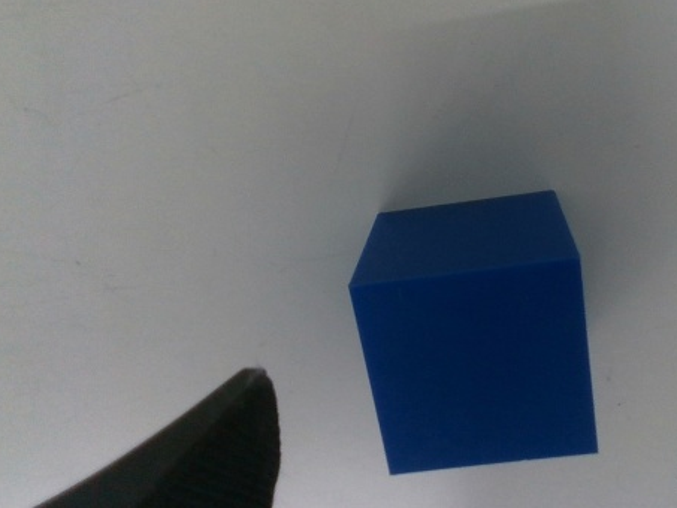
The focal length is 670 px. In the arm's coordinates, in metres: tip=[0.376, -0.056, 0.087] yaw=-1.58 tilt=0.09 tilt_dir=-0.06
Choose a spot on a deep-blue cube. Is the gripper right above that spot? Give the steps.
Deep-blue cube: at (468, 283)
Where the gripper would land: (472, 359)
Error right in the picture ≈ -0.001 m
Error up in the picture ≈ 0.018 m
Picture right, in the arm's axes = (cos(yaw), sin(yaw)) = (cos(-1.58), sin(-1.58)) = (-0.009, -1.000)
Picture up, in the arm's axes = (-sin(yaw), cos(yaw)) = (1.000, -0.009)
Move = error right * picture right + error up * picture up = -0.001 * (-0.009, -1.000) + 0.018 * (1.000, -0.009) = (0.018, 0.001) m
Goal = tip + move = (0.376, -0.056) + (0.018, 0.001) = (0.394, -0.055) m
Length of the move = sqrt(0.018^2 + 0.001^2) = 0.018 m
Lined up (within 0.02 m)? 0.018 < 0.02, so yes
